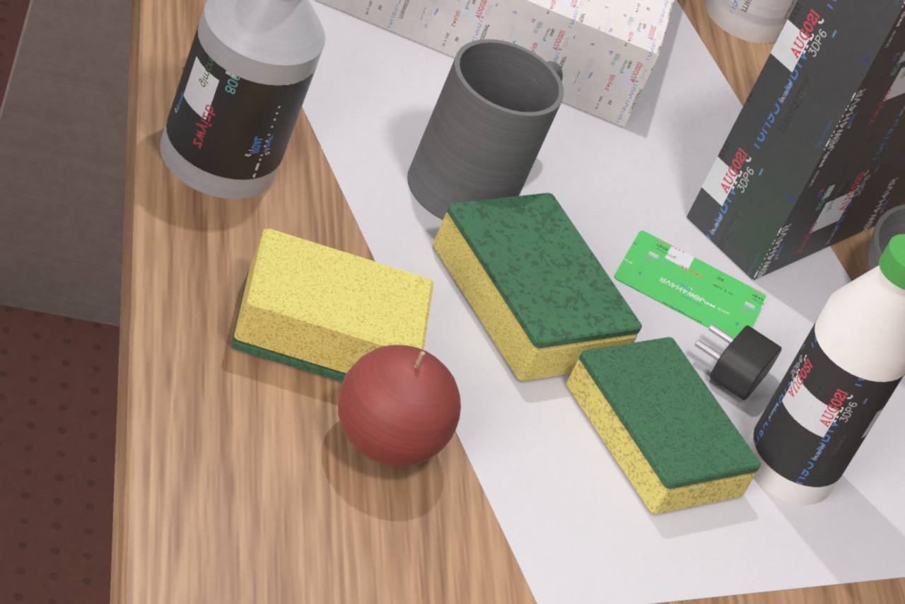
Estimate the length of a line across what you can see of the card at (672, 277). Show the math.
True size ≈ 8.6 cm
Edges: (626, 253), (755, 320)
Size in the image = √((755 - 626)² + (320 - 253)²) = 145 px
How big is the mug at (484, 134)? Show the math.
True size ≈ 9.8 cm
Edges: (457, 202), (521, 47)
Size in the image = √((521 - 457)² + (202 - 47)²) = 168 px
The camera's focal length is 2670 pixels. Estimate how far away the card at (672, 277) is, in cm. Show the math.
Depth = focal length · true size / size in the image = 2670 · 8.6 / 145 = 158.4 cm
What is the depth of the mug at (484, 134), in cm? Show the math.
Depth = focal length · true size / size in the image = 2670 · 9.8 / 168 = 155.8 cm
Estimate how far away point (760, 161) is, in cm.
157.1
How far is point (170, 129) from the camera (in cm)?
149.8
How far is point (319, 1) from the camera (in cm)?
166.3
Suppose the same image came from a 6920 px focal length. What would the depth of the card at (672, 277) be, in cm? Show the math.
Depth = focal length · true size / size in the image = 6920 · 8.6 / 145 = 410.4 cm
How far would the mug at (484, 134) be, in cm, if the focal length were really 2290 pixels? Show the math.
Depth = focal length · true size / size in the image = 2290 · 9.8 / 168 = 133.6 cm
